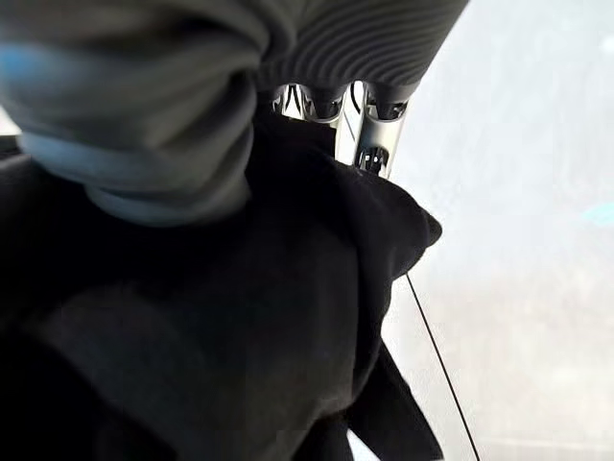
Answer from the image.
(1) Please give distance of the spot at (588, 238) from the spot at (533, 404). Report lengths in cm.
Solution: roughly 25.4 cm
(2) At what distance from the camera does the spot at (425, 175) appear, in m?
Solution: roughly 0.627 m
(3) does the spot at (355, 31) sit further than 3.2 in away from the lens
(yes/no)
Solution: no
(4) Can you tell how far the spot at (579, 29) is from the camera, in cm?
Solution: roughly 40.5 cm
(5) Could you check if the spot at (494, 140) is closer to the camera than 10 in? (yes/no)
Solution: no
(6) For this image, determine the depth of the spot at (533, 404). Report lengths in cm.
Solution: roughly 44.8 cm
